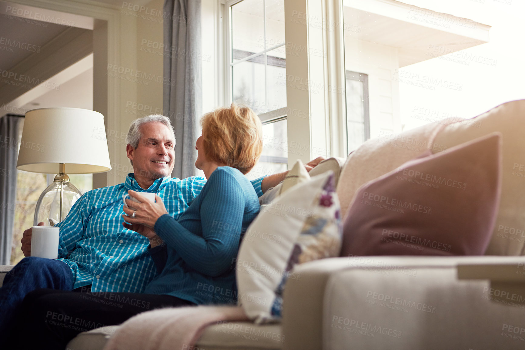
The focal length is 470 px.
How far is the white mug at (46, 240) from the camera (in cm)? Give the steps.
Opposite edges: (45, 226), (45, 258)
Physical size ≈ 11.9 cm
Size in pixels = 258 − 226 = 32 px
Distance = focal length × physical size ÷ size in pixels = 470 × 11.9 ÷ 32 = 174.8 cm
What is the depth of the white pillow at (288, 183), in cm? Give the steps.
Opposite edges: (258, 199), (306, 170)
Physical size ≈ 16.4 cm
Size in pixels = √((306 − 258)² + (199 − 170)²) = 56 px
Distance = focal length × physical size ÷ size in pixels = 470 × 16.4 ÷ 56 = 137.6 cm
